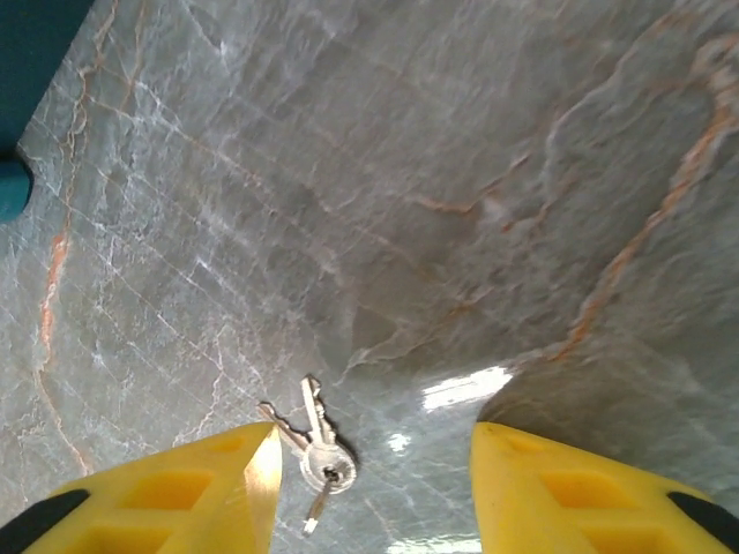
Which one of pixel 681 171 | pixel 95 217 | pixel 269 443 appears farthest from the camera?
pixel 95 217

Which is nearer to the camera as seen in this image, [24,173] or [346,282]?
[346,282]

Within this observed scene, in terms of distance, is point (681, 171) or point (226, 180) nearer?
point (681, 171)

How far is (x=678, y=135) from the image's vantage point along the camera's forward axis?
61 mm

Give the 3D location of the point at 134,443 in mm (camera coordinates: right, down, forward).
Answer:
(-83, 59, 156)

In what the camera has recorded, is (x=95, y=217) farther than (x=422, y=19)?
Yes

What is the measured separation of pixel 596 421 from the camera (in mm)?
80

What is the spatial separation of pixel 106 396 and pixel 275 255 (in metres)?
0.100

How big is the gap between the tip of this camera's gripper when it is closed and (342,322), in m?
0.026

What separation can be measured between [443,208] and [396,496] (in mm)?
72

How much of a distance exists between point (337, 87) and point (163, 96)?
0.043 meters

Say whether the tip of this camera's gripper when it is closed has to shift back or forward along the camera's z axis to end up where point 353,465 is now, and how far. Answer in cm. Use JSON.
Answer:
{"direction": "forward", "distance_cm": 1.7}

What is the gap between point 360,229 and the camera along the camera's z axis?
0.286 feet

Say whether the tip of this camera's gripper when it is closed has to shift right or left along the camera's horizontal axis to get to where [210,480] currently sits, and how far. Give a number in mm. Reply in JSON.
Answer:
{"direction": "left", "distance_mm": 25}

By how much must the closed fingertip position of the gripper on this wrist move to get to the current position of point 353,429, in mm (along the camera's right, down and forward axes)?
(-5, 2, 14)

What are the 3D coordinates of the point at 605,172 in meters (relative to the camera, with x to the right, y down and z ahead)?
(0.034, -0.015, 0.066)

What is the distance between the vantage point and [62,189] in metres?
0.123

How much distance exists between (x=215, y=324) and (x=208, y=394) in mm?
25

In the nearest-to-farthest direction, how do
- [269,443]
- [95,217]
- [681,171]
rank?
1. [681,171]
2. [269,443]
3. [95,217]

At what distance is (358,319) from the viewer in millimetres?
95

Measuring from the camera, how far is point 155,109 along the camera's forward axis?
0.099 meters

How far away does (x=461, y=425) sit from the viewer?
0.093 metres

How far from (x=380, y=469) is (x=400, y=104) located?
0.269 ft

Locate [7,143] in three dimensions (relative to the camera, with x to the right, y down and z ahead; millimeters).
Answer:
(-100, -35, 122)

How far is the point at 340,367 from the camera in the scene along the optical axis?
4.01 inches

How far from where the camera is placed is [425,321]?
88 millimetres

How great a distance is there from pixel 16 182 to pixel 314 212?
9.4 cm
